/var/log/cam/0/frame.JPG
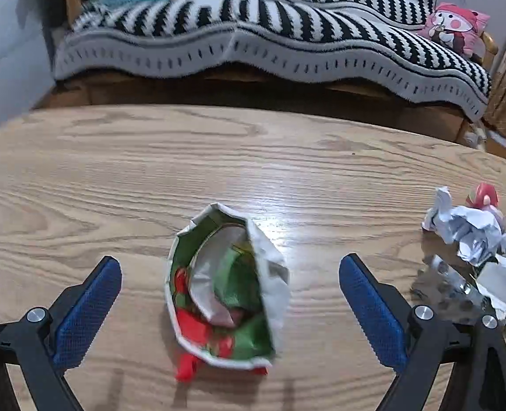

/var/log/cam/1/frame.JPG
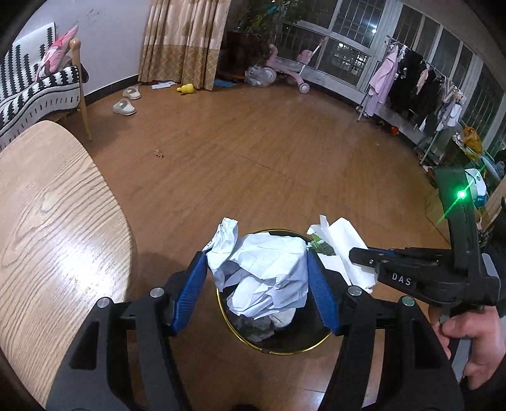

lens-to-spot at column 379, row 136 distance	193 cm
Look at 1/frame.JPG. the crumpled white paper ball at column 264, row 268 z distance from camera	10 cm
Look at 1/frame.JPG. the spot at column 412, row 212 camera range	107 cm
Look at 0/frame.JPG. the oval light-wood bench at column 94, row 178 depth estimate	23 cm
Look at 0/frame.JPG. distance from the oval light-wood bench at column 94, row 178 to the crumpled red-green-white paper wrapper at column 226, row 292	19 cm
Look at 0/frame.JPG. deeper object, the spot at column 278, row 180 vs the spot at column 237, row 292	the spot at column 278, row 180
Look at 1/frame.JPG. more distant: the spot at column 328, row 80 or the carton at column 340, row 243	the spot at column 328, row 80
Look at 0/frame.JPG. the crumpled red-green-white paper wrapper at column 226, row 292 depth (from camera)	14 cm
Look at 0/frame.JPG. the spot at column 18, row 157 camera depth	24 cm
